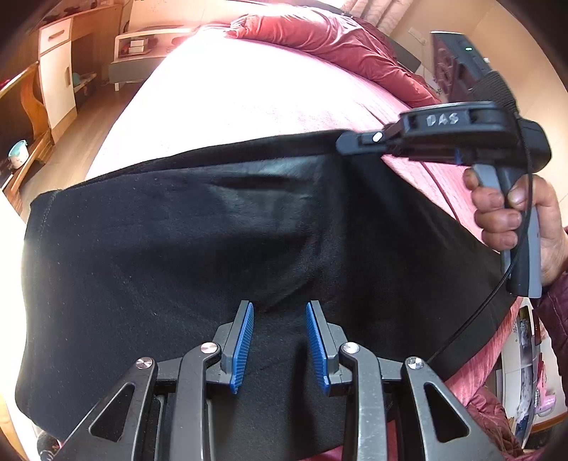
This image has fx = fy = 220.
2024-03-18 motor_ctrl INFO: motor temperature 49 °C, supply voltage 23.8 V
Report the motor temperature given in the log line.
The motor temperature is 49 °C.
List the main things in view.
Dark fabric, pink bedding, a hand, a handheld gripper, blue-tipped gripper fingers, wooden furniture
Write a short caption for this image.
A handheld gripper lifts the edge of a dark cloth on a pink bed.
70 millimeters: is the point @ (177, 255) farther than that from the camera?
Yes.
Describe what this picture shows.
A dark piece of fabric is spread over a pink-covered bed, with a hand on the right holding a gripper device that pinches the fabric's top edge, and two blue-tipped gripper fingers in the foreground.
